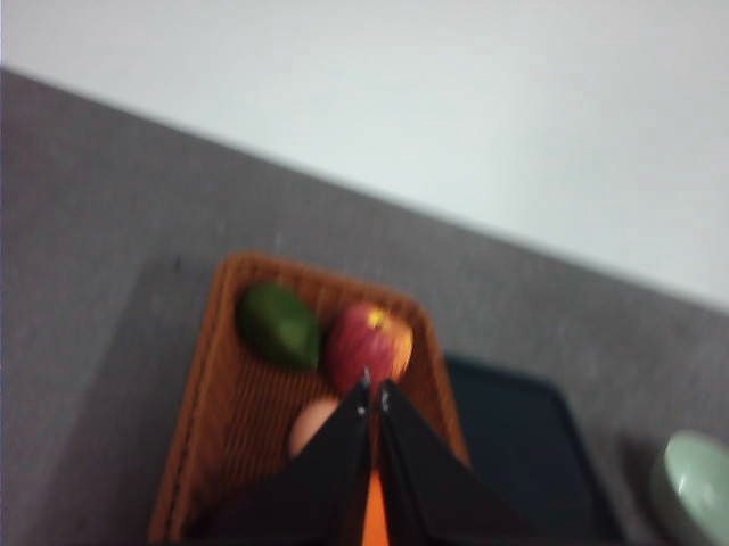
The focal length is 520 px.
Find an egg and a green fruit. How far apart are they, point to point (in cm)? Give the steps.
Egg: pixel (317, 412), depth ≈ 36.9 cm
Green fruit: pixel (275, 321), depth ≈ 40.2 cm
Gap in the image plane ≈ 7.2 cm
Depth gap = 40.2 - 36.9 = 3.3 cm
Total distance = √(gap in the image plane² + depth gap²) = √(7.2² + 3.3²) = 7.9 cm
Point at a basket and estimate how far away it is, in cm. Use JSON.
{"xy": [242, 404], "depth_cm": 38.9}
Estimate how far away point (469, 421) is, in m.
0.485
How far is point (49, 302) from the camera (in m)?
0.400
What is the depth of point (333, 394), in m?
0.432
